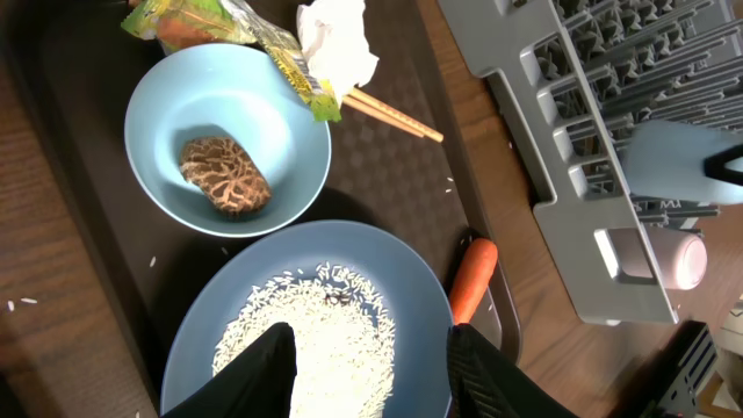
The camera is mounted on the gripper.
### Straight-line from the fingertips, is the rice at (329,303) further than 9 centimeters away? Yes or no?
Yes

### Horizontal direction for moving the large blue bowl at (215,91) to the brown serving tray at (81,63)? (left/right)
Left

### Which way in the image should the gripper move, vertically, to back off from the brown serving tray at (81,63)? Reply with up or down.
Down

